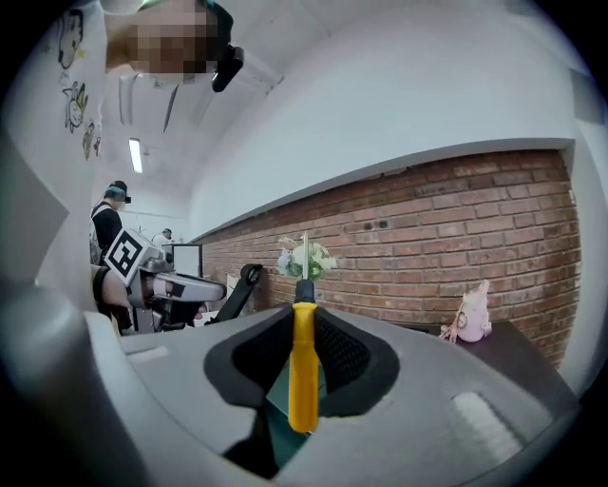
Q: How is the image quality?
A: Fisheye distortion with dark corners, slightly soft
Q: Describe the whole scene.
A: A gripper with black jaws holds a yellow-handled screwdriver upright in an indoor room with a brick and white wall. Flowers and a pink figurine are in the background, and a person with a blurred face leans in at the upper left. Other people and a second gripper-like device with a black-and-white marker are visible on the left.
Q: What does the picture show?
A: A wide-angle view of a gripper holding a yellow-handled screwdriver in front of a brick wall, with people off to the left.
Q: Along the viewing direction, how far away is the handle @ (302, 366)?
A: 91 millimeters
